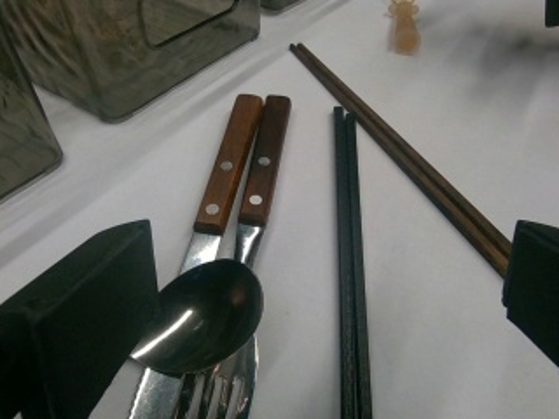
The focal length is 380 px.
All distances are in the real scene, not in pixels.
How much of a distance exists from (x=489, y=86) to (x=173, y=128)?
0.233 metres

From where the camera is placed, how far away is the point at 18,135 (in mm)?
171

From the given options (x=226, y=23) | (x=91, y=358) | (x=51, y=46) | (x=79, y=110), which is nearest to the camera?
(x=91, y=358)

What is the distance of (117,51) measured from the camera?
197 millimetres

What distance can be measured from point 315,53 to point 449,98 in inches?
4.17

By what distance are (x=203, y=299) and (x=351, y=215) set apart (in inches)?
3.46

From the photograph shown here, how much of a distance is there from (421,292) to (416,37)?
22.7cm

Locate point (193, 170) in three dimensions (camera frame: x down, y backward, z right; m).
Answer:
(-0.021, -0.201, -0.045)

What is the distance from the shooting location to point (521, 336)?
0.498ft

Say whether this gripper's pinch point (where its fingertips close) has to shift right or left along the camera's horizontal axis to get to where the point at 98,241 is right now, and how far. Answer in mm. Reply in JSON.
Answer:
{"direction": "left", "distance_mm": 51}

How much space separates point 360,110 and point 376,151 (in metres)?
0.036

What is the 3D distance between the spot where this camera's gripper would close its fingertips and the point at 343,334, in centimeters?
5.4

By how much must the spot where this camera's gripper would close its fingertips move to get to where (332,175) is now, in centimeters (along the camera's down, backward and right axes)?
(-2.6, -9.3, 1.5)

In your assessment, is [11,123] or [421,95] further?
[421,95]

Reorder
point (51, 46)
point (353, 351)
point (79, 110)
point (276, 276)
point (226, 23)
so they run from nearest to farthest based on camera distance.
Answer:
point (353, 351) < point (276, 276) < point (51, 46) < point (79, 110) < point (226, 23)

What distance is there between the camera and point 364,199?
196 mm

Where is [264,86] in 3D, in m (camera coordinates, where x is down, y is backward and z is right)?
(-0.083, -0.257, -0.010)

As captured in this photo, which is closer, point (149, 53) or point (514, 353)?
point (514, 353)

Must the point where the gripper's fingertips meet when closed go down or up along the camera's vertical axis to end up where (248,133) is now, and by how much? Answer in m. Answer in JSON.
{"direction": "up", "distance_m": 0.048}

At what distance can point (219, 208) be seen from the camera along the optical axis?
0.171m

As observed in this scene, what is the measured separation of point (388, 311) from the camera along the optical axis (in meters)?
0.155

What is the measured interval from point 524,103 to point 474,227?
0.486 feet

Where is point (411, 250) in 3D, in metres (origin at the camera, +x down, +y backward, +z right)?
(0.019, -0.177, 0.063)

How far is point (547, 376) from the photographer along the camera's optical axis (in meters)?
0.142

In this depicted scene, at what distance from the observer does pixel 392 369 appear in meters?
0.141

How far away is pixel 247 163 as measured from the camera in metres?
0.201

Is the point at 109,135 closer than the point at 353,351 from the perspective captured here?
No
